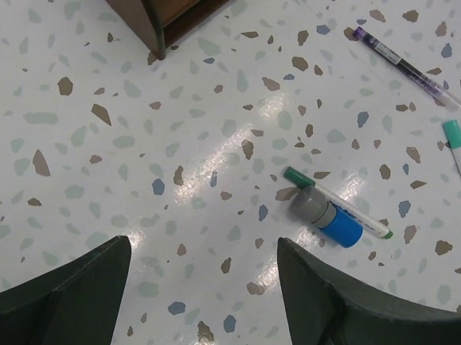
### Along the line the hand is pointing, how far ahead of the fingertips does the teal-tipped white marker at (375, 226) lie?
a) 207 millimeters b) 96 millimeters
b)

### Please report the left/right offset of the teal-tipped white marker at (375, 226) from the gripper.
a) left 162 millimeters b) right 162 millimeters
b)

